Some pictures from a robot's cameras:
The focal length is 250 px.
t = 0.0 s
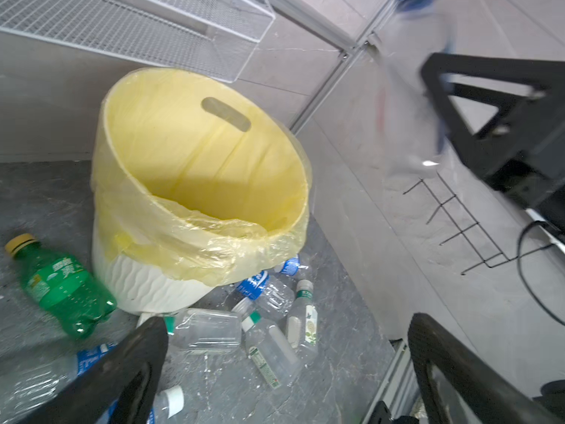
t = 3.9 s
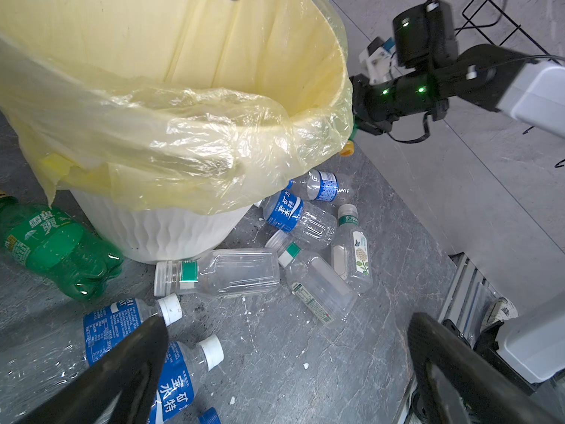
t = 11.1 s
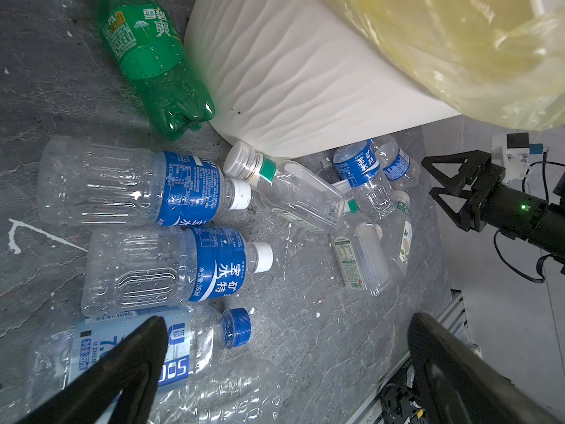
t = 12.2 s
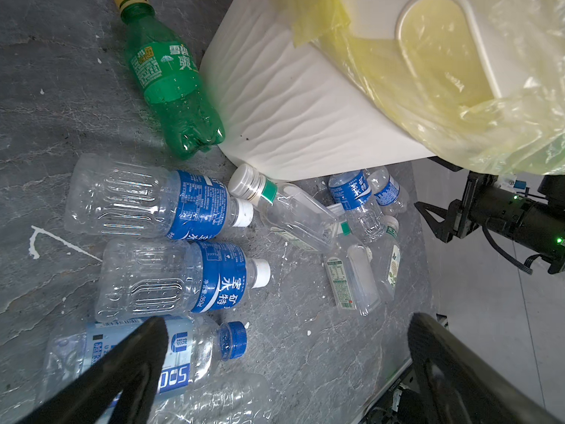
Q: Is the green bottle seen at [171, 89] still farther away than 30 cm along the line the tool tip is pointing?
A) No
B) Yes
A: A
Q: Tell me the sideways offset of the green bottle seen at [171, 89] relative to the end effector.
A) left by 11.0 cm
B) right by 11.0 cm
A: A
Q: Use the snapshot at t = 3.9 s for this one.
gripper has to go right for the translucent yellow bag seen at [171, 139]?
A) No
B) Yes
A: A
